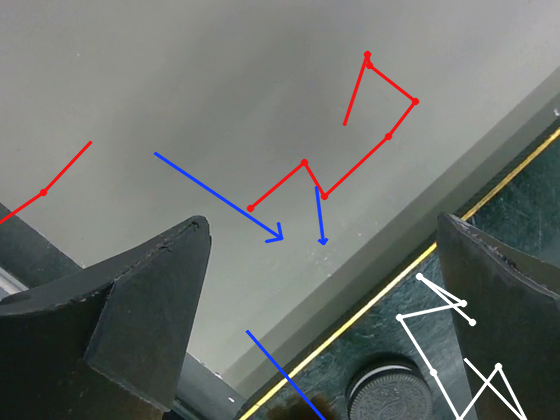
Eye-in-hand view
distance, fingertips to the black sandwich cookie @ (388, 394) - 11.9 cm
